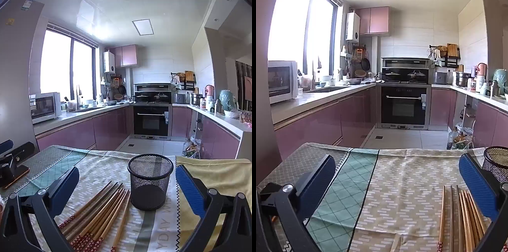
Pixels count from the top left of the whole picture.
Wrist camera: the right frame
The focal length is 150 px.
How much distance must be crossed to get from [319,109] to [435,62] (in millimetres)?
2517

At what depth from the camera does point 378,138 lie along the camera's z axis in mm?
2335

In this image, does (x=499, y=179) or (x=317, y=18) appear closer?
(x=499, y=179)

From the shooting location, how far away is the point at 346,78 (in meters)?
2.366

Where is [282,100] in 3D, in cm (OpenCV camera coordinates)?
(-62.0, -13.9, 80.1)

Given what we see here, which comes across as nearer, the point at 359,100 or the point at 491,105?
the point at 491,105

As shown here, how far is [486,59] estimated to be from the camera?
1.502m

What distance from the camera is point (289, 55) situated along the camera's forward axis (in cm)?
132.1

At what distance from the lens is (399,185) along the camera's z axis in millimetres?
327

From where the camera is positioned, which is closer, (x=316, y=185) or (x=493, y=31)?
(x=316, y=185)

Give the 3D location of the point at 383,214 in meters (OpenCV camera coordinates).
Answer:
(-0.002, 0.163, 0.248)

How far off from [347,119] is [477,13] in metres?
2.305

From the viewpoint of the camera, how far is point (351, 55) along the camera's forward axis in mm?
2535

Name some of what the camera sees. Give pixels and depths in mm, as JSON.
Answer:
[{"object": "chopsticks", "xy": [465, 220], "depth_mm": 204}, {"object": "cloth-covered worktop", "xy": [395, 175], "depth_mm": 363}]

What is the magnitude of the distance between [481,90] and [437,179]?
152.8 centimetres

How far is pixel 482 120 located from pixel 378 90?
5.714 feet

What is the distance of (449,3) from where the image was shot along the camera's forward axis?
184.5 cm

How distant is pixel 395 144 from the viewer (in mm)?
2149
